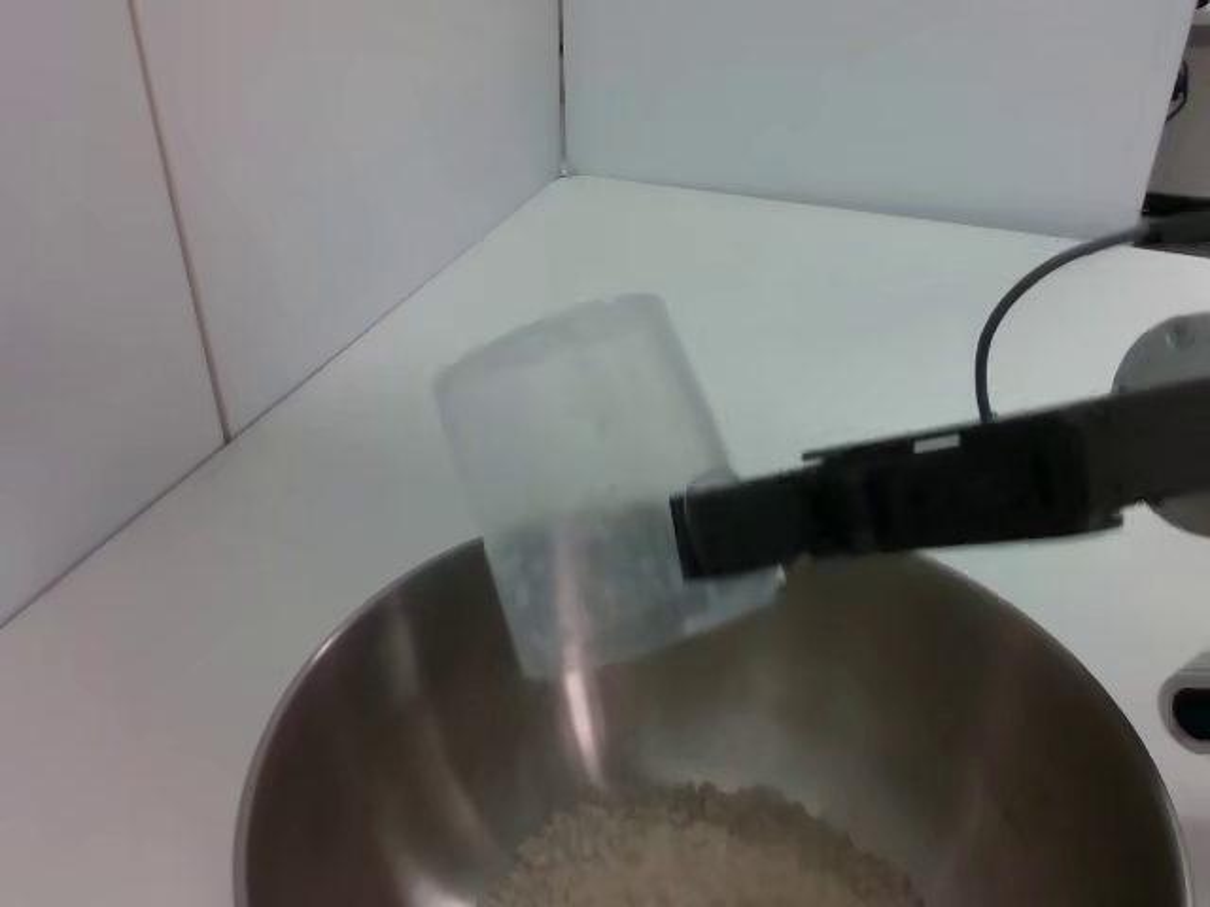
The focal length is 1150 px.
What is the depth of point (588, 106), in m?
0.825
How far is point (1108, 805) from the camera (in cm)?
28.6
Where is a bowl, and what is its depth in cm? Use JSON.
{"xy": [893, 698], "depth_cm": 35.7}
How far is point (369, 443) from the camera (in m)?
0.564
